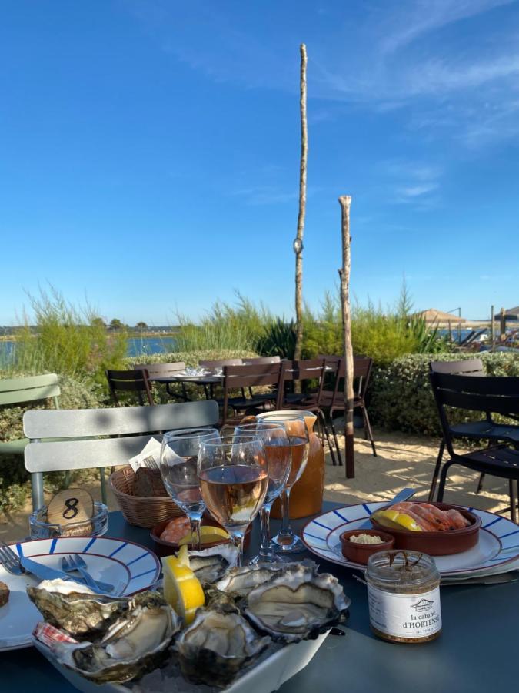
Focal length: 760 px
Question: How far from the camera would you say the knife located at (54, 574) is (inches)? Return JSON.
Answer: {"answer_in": 38}

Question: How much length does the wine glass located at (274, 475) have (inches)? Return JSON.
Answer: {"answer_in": 7}

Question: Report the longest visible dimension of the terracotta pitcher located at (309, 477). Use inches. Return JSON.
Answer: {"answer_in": 6}

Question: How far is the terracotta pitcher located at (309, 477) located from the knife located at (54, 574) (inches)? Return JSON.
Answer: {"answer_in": 16}

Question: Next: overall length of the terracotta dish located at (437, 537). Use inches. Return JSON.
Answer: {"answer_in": 5}

